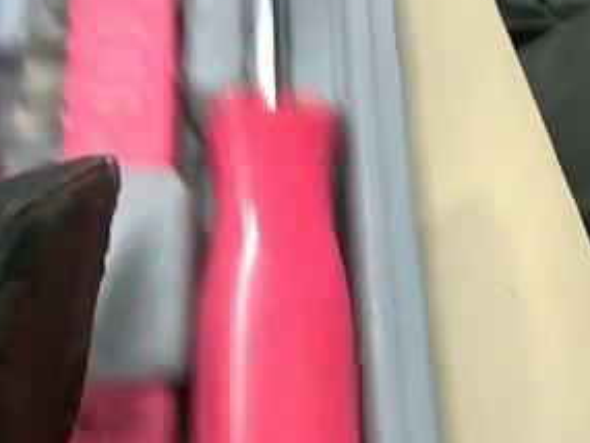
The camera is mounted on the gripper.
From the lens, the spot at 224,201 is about 114 mm away.
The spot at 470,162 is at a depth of 139 mm.
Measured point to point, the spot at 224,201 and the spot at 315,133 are 17 mm apart.
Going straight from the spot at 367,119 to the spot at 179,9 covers 38 mm.
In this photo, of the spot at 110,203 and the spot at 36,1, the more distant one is the spot at 36,1.
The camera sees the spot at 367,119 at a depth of 127 mm.
